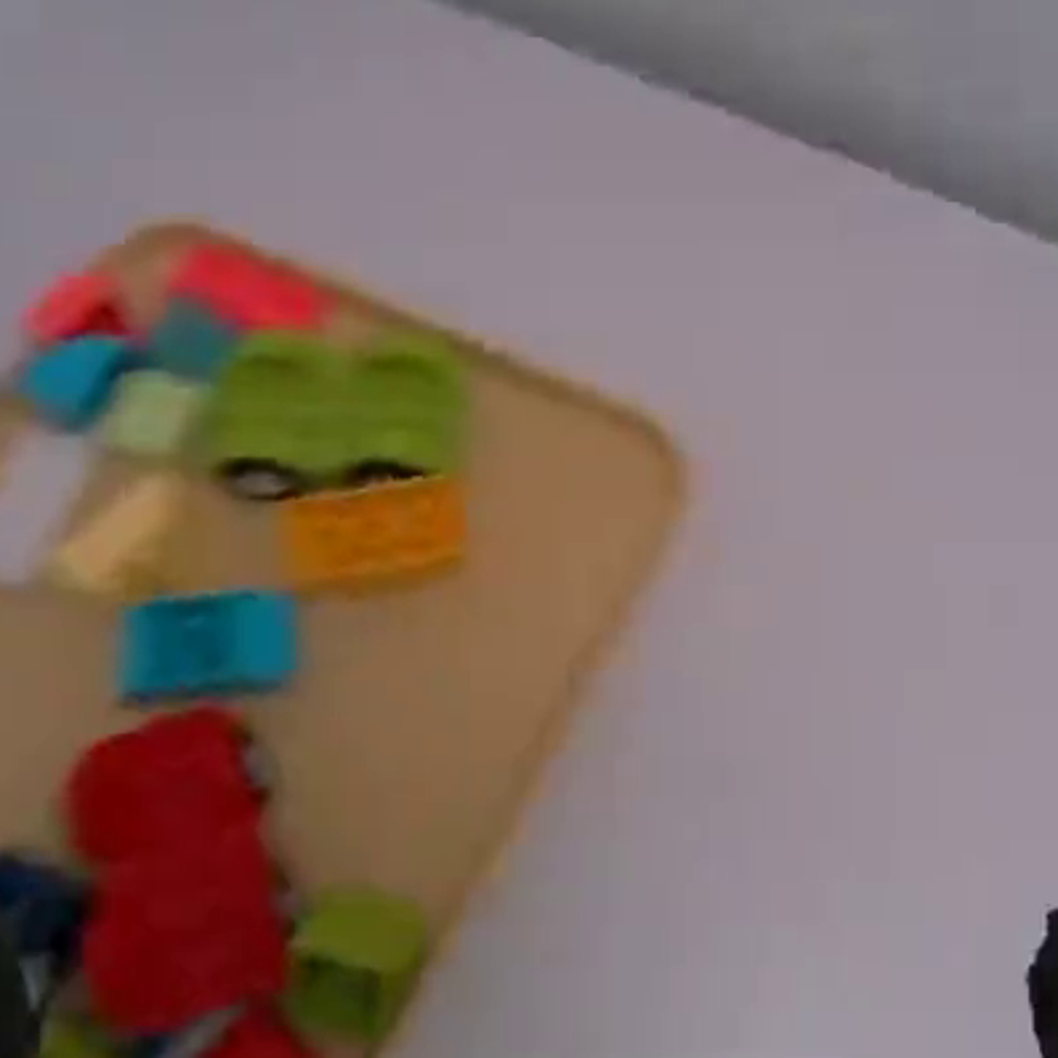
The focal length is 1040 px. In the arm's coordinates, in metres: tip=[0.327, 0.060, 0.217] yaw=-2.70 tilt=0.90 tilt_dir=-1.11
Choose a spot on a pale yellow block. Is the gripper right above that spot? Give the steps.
Pale yellow block: at (115, 556)
Spot straight below the gripper: (558, 1050)
Error right in the image ~ -0.150 m
Error up in the image ~ 0.156 m
Image right, in the arm's axes = (cos(yaw), sin(yaw)) = (cos(-2.70), sin(-2.70)) = (-0.904, -0.427)
Image up, in the arm's axes = (-sin(yaw), cos(yaw)) = (0.427, -0.904)
Move = error right * image right + error up * image up = -0.150 * (-0.904, -0.427) + 0.156 * (0.427, -0.904) = (0.202, -0.077) m
New position = tip + move = (0.327, 0.060) + (0.202, -0.077) = (0.529, -0.017) m
Distance to move = sqrt(0.202**2 + (-0.077)**2) = 0.216 m
Lined up (within 0.02 m)? 0.216 >= 0.02, so no
